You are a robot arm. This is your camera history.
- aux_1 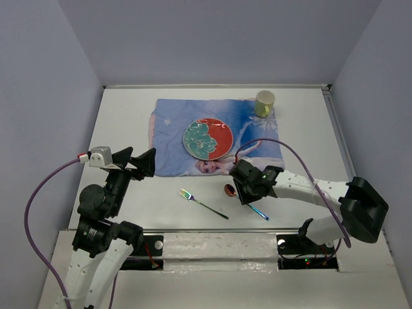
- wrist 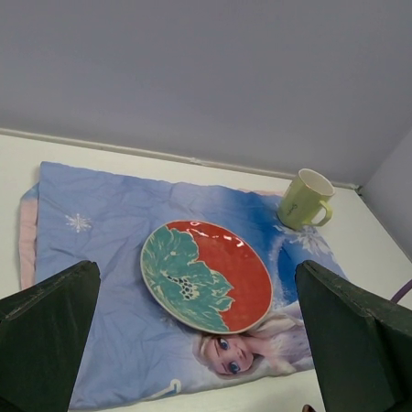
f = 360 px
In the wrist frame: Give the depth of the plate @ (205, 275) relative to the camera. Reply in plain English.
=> Seen from the camera, the plate @ (205, 275) lies at a depth of 563 mm.
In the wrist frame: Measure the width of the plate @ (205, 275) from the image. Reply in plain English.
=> The plate @ (205, 275) is roughly 212 mm across.
